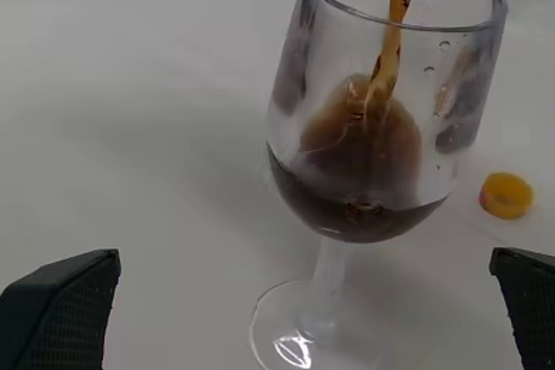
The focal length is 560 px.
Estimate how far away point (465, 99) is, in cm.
15.9
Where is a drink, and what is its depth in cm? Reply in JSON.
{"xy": [390, 31], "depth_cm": 14.4}
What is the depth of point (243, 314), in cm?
28.3
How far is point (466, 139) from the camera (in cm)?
17.3
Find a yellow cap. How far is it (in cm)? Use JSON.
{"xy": [504, 195], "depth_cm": 34.8}
